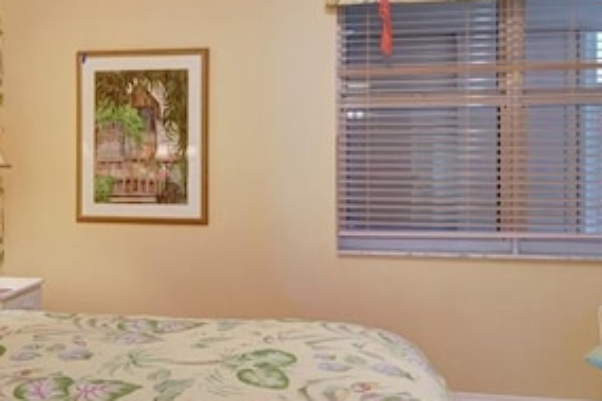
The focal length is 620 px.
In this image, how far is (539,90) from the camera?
328cm

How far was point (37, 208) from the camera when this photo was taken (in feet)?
10.9

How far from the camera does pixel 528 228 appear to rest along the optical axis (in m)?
3.30

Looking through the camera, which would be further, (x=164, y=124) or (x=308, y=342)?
(x=164, y=124)

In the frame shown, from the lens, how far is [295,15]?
3.26 metres

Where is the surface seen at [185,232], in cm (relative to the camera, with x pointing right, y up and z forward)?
(-64, -17, 332)

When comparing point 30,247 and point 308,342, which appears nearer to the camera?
point 308,342

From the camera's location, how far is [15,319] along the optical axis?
7.04 ft

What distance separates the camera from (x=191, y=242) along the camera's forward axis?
130 inches

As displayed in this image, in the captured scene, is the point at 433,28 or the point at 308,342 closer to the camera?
the point at 308,342

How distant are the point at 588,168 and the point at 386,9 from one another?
4.12 feet

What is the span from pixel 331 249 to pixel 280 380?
5.65ft

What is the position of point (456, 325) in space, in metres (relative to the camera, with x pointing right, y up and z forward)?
(0.76, -0.63, 3.30)

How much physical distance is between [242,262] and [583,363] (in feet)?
5.65

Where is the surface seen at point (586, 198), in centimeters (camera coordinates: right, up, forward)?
(136, 1, 329)

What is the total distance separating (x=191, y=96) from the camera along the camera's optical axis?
3.26m

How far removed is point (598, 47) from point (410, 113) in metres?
0.93

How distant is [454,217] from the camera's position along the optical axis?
3.32m

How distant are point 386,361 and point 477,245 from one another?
162cm

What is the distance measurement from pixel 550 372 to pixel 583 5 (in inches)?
71.1

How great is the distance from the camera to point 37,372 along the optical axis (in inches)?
62.4
